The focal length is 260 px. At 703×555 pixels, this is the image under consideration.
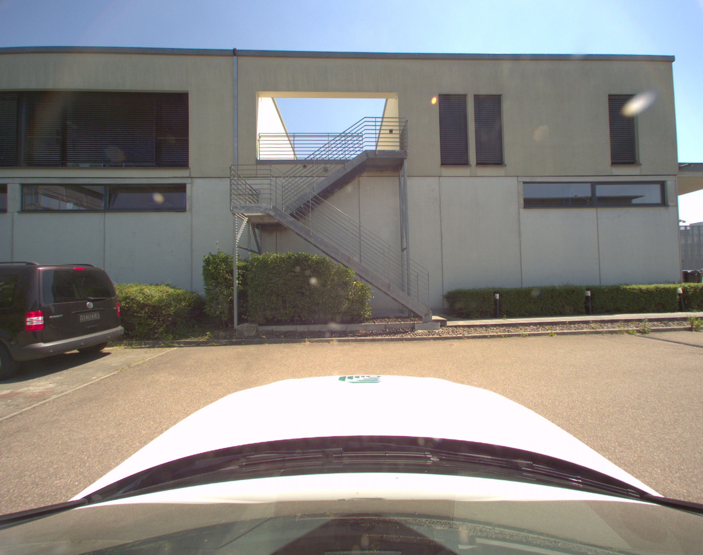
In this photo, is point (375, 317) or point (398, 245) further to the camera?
point (398, 245)

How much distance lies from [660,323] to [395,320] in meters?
6.91

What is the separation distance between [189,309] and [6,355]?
312 centimetres

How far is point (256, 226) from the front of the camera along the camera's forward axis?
28.5 ft

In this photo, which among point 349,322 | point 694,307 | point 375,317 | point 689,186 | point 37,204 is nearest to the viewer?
point 349,322

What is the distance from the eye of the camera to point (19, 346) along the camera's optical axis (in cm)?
415

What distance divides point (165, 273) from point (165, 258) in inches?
19.4

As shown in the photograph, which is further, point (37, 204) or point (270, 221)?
point (37, 204)

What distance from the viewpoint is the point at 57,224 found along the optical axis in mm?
8826

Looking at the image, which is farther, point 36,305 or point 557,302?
point 557,302

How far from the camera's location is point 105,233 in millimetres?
8860

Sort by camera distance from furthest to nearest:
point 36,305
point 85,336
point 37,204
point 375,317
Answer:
point 37,204, point 375,317, point 85,336, point 36,305

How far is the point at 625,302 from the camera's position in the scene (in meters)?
8.25

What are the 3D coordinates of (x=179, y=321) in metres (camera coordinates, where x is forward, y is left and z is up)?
(6.54, 4.40, -1.11)

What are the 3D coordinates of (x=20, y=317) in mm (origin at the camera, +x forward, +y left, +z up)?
(4151, 5303, -651)

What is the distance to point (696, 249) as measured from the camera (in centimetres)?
4740

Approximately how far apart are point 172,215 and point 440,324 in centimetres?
934

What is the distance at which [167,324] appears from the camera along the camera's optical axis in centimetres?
666

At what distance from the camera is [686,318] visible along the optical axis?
6712 millimetres

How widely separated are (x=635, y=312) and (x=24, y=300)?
47.2 feet

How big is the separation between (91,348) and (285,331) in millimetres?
3966

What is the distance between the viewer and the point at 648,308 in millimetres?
8268

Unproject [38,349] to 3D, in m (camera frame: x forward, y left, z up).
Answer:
(4.17, 5.04, -1.16)
